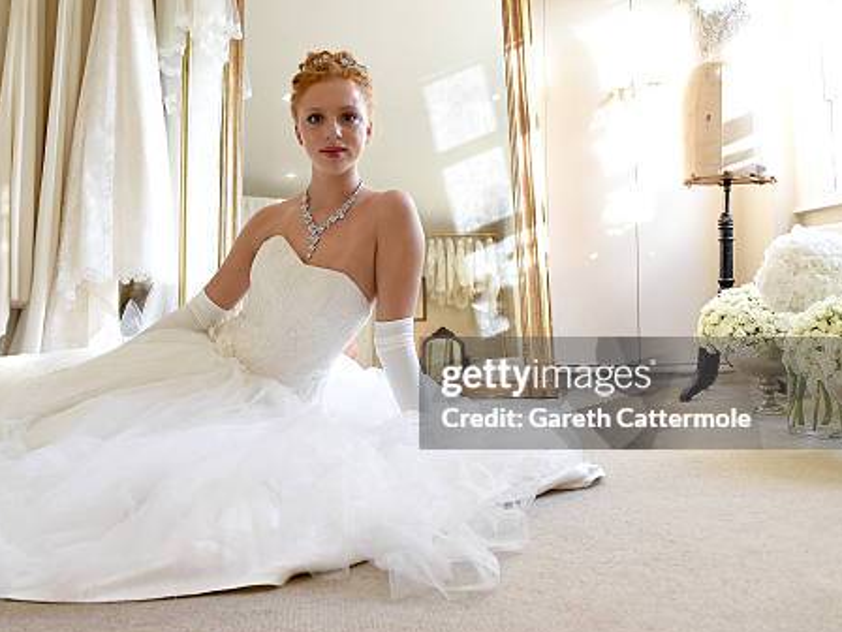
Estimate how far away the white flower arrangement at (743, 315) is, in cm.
249.4
